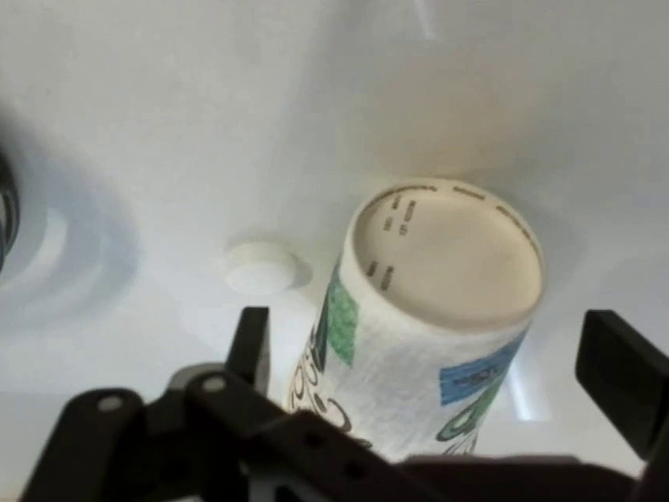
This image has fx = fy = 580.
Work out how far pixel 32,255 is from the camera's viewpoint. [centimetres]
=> 20.6 centimetres
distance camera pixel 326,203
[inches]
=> 7.7 inches
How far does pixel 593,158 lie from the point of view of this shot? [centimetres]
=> 18.6 centimetres
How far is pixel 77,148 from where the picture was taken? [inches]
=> 6.3 inches
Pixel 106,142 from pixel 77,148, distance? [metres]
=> 0.009 metres
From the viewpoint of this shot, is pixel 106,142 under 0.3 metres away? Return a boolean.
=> true
